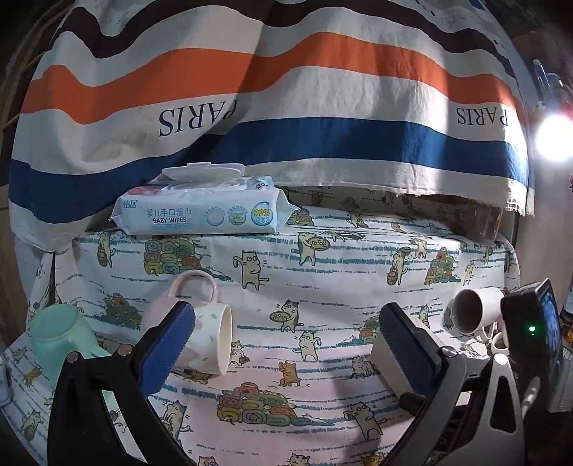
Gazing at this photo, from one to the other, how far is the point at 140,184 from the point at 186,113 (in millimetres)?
107

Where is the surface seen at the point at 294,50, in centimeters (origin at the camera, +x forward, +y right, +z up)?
(23.1, 1.4, 27.4)

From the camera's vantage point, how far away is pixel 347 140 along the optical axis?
293 millimetres

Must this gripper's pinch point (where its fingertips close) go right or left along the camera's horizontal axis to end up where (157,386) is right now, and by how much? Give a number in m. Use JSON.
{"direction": "left", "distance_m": 0.051}

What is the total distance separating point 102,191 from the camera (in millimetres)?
194

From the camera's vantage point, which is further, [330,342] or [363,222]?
[363,222]

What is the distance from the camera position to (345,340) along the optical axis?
0.288m

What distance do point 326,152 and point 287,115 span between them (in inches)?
3.23

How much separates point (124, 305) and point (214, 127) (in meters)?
0.288

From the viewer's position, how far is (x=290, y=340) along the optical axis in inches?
11.04

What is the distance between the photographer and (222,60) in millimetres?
205

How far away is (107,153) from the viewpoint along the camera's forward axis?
0.571ft

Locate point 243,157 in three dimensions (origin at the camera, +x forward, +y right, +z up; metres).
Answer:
(0.287, -0.058, 0.113)

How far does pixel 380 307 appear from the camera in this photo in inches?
11.31

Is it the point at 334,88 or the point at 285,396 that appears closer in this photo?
the point at 285,396

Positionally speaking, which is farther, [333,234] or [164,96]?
[333,234]

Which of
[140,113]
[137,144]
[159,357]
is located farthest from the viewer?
[137,144]

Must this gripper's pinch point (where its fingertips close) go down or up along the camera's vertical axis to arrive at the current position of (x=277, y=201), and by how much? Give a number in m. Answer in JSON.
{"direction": "up", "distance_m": 0.076}

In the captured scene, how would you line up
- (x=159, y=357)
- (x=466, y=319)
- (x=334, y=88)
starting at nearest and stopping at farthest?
(x=159, y=357)
(x=334, y=88)
(x=466, y=319)

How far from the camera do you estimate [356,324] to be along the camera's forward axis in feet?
0.965

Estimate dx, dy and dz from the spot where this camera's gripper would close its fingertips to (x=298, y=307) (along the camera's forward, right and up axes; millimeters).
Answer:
(145, 18, -53)

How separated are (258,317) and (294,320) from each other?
49 mm

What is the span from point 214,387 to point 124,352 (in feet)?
0.551

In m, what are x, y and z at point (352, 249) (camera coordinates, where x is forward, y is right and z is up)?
(0.262, 0.082, -0.013)

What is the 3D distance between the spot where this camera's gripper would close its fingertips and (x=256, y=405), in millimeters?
132

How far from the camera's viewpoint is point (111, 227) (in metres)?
0.225

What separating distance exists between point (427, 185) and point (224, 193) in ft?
0.995
